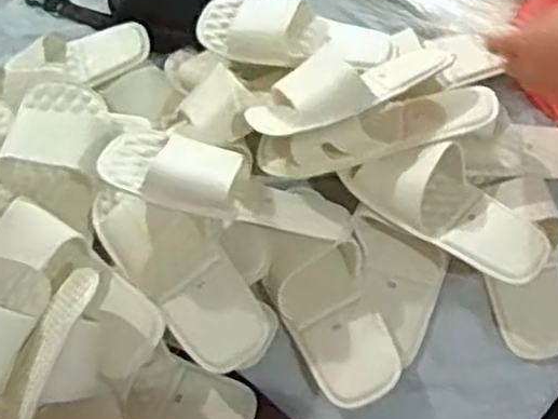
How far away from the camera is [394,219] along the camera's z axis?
0.802 metres

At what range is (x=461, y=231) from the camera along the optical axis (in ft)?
2.580

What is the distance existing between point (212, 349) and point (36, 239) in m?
0.218

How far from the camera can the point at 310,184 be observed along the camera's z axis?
2.972ft

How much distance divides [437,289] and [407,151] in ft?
0.523

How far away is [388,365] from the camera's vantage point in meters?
0.757

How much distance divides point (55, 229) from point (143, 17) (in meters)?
0.359

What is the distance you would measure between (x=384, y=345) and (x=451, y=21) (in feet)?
1.568

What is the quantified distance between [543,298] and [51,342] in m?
0.511

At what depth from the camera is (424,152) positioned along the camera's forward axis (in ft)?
2.589

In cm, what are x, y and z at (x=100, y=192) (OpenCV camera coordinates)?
(-19.5, -1.9, 84.8)

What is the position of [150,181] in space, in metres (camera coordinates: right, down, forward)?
(-0.125, -0.027, 0.749)

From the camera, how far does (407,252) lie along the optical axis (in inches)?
33.10

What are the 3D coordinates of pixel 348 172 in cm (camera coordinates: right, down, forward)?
(7.9, -4.2, 83.3)

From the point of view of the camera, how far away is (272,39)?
0.872 m

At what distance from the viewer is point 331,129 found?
0.795 m

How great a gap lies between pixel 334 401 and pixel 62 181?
39.0cm

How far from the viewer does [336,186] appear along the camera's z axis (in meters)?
0.906
